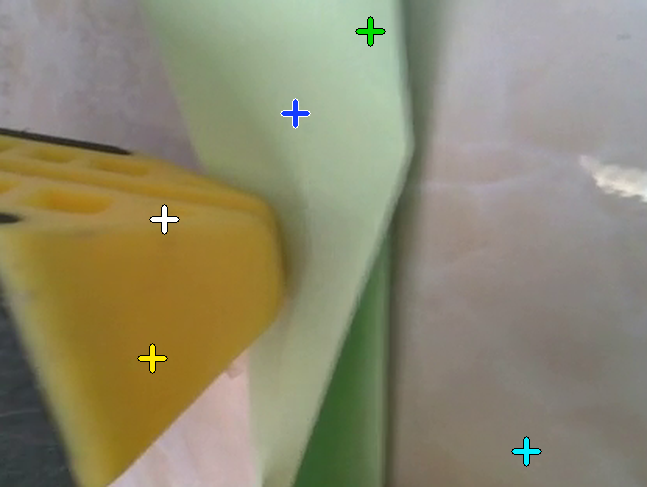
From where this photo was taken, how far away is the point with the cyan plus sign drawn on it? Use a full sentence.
In camera coordinates, the point with the cyan plus sign drawn on it has a depth of 68 mm.
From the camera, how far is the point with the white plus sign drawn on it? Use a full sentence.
The camera is separated from the point with the white plus sign drawn on it by 76 mm.
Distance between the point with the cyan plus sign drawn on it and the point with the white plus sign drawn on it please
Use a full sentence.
The distance separating the point with the cyan plus sign drawn on it and the point with the white plus sign drawn on it is roughly 50 mm.
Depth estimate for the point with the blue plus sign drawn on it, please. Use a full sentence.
In this image, the depth of the point with the blue plus sign drawn on it is roughly 93 mm.
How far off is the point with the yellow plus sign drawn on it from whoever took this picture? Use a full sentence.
The camera sees the point with the yellow plus sign drawn on it at a depth of 73 mm.
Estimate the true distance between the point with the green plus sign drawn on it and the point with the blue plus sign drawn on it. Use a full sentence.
Taking depth into account, the point with the green plus sign drawn on it and the point with the blue plus sign drawn on it are 17 mm apart.
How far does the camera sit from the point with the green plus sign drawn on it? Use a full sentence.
Looking through the camera, the point with the green plus sign drawn on it is about 82 mm away.
